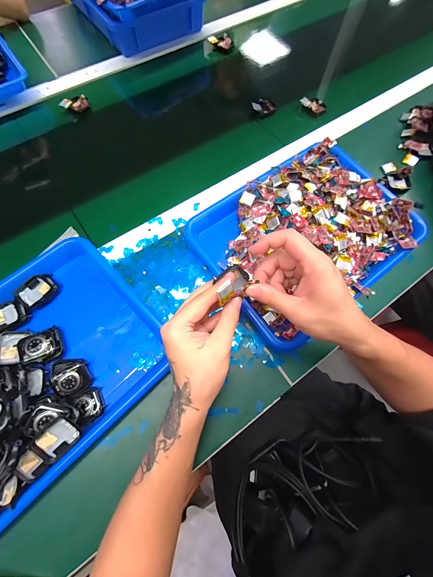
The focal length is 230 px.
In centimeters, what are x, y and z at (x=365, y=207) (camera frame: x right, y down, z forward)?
(25.6, -14.0, 40.2)

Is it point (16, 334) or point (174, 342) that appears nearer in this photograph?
point (174, 342)

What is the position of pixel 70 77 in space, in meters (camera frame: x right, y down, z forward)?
(-0.319, -0.459, 0.510)

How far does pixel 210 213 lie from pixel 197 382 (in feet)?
0.87

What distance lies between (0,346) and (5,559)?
0.23m

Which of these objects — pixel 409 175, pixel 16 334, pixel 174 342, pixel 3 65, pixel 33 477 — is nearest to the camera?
pixel 174 342

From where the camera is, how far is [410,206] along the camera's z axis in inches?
14.57

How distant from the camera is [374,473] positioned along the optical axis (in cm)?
31.6

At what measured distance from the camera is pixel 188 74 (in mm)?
658

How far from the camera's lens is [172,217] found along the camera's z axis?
403mm

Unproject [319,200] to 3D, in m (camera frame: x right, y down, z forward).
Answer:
(0.159, -0.137, 0.362)

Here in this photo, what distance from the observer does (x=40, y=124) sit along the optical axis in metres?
0.55

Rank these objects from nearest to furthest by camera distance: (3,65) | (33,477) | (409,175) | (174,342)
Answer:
1. (174,342)
2. (33,477)
3. (409,175)
4. (3,65)

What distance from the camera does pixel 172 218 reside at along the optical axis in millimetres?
402

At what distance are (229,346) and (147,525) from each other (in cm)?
18.0

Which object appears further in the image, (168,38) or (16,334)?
(168,38)

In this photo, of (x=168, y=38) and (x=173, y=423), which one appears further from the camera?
(x=168, y=38)

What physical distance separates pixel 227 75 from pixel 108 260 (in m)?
1.16

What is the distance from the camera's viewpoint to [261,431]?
0.40 meters

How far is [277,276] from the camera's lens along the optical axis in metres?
0.27

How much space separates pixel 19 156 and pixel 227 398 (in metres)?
0.86

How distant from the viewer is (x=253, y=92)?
3.294 ft

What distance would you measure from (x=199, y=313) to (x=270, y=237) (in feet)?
0.34
